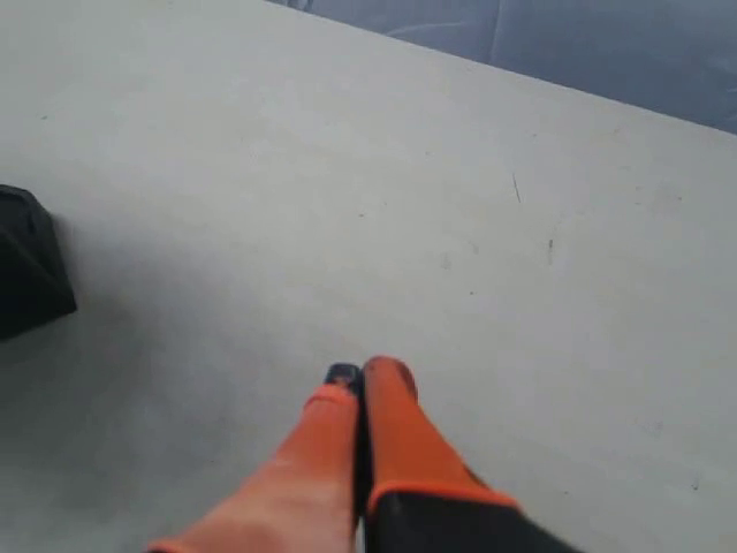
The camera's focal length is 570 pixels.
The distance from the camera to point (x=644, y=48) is 56.4 cm.
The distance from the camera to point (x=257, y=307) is 41.8 cm.
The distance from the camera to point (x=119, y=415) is 37.9 cm.
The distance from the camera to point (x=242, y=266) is 43.7 cm.
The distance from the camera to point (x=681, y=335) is 40.1 cm.
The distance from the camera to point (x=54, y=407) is 38.3 cm.
